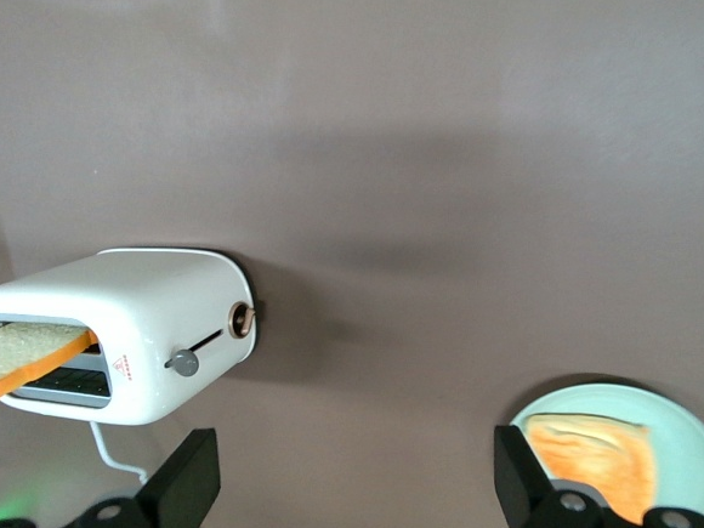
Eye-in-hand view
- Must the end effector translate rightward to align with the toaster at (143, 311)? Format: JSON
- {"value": false}
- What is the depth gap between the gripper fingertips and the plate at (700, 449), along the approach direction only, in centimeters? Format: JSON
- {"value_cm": 25.0}
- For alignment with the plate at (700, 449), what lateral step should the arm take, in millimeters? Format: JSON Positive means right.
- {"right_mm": 291}
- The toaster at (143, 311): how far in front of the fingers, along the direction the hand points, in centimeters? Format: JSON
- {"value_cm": 23.7}
